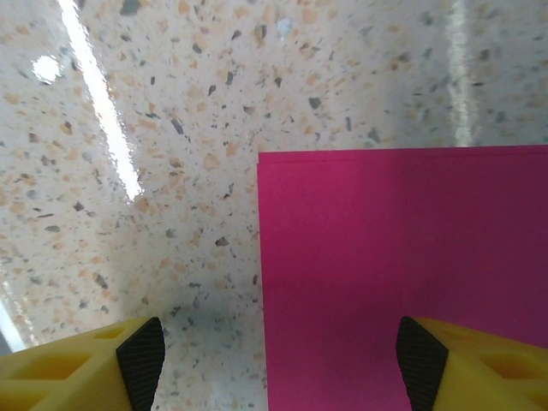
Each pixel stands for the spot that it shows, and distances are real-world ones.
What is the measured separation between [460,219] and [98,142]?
101mm

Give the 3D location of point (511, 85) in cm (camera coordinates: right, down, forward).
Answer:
(6.1, -3.2, 8.5)

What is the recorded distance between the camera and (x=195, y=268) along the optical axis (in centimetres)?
9.7

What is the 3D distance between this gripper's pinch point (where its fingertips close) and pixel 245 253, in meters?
0.024

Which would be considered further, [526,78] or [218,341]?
[218,341]

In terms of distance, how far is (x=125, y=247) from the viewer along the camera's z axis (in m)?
0.095

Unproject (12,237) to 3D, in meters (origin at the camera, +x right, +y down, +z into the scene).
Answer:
(-0.074, 0.008, 0.093)

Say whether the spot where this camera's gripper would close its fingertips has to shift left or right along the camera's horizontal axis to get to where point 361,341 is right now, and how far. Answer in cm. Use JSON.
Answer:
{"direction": "right", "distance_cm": 2.6}

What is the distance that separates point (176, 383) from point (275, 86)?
9.7cm

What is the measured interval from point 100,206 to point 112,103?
28 millimetres

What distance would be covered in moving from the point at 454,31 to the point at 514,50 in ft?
0.054

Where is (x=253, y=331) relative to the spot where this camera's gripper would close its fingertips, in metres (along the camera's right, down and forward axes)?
(-0.008, 0.004, 0.011)

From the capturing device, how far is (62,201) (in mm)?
90

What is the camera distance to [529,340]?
0.357 feet

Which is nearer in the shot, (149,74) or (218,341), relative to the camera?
(149,74)

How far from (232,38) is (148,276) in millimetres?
68

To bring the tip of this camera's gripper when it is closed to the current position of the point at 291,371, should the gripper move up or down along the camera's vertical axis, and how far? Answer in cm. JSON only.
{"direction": "down", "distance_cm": 1.8}

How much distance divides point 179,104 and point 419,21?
62mm

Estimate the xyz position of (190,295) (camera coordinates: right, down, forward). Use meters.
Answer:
(-0.025, 0.026, 0.100)

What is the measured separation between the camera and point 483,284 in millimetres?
102

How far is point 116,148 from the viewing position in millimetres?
87

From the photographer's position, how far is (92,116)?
84 mm

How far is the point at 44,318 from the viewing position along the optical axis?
0.101 m

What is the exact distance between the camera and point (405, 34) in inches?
3.19
